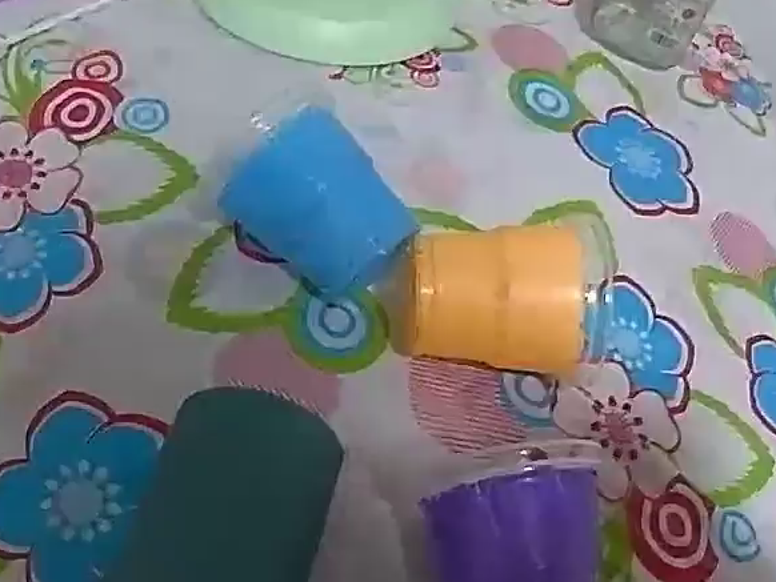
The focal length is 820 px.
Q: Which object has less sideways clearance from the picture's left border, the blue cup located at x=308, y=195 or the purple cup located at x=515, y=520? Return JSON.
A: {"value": "the blue cup"}
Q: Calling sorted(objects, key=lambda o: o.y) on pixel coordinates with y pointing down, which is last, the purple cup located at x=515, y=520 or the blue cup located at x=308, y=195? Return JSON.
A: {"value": "the purple cup"}
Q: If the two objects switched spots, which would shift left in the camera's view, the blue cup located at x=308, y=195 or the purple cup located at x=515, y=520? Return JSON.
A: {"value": "the purple cup"}
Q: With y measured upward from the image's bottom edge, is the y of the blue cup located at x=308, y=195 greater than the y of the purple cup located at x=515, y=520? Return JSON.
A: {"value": "yes"}
